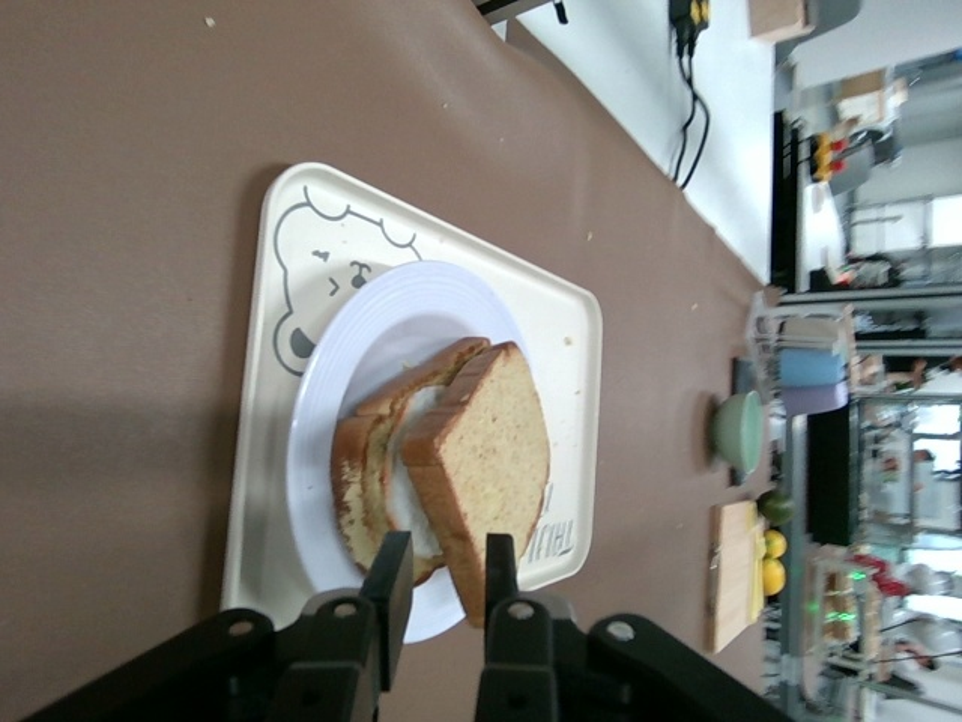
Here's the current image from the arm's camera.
Question: The gripper needs to line up with the plate @ (418, 307); what side-to-side move does that take? Report lengths in inches.
Answer: left by 1 in

Question: How much up-down offset separates the plate @ (418, 307) from the TCP's approach line in the tool frame? Report lengths in inches.
Answer: up by 3 in

Question: move needed by the fingertips to reach the slice @ (475, 455), gripper frame
Report lengths in inches.
Answer: right by 0 in, up by 0 in, forward by 5 in

Question: Determine the axial distance between the fingertips and the plate @ (418, 307). Report lengths in inches.
Answer: 7 in

